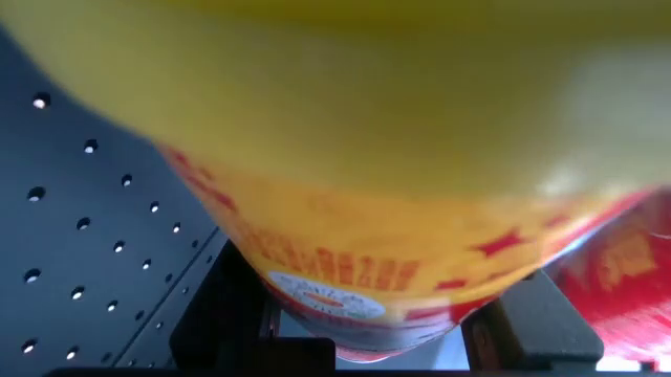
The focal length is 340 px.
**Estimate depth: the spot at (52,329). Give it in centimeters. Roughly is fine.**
15 centimeters

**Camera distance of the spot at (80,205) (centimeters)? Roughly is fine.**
14 centimeters

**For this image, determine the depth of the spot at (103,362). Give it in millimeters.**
187 millimeters

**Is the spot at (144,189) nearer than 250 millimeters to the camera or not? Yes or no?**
Yes

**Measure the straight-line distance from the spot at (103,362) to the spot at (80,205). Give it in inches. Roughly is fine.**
4 inches

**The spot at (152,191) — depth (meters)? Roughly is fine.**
0.17 meters

